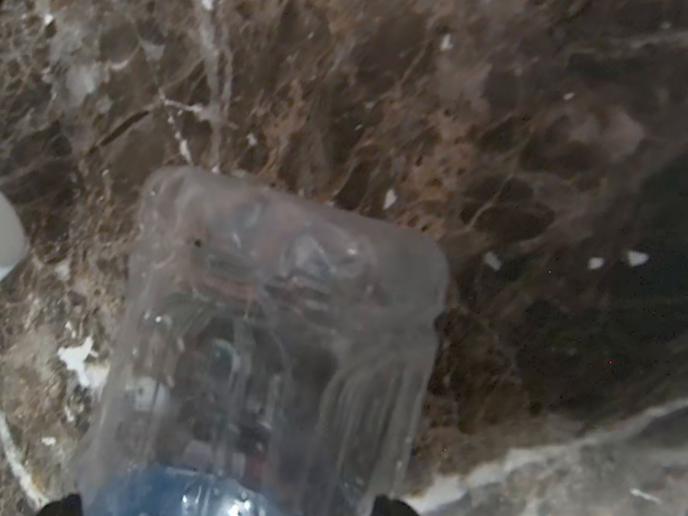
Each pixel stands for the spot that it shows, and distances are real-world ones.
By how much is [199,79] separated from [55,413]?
101mm

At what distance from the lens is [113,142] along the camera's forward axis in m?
0.14

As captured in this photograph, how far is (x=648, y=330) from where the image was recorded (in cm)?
14.0

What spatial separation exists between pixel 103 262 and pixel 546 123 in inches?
4.66

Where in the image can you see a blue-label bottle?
(251, 382)

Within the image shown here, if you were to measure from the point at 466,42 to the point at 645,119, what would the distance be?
41 millimetres

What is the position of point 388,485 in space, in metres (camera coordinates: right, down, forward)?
(0.009, 0.051, 0.141)

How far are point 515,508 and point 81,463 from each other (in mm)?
115

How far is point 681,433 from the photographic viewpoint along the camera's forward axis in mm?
141

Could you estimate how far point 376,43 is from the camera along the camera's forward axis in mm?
138

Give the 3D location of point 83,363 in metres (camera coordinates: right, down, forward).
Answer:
(-0.076, 0.029, 0.148)

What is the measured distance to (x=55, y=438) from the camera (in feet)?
0.49

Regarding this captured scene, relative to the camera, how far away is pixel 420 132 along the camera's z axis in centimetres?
13.9

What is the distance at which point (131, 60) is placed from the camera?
141mm

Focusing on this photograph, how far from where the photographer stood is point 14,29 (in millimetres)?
141
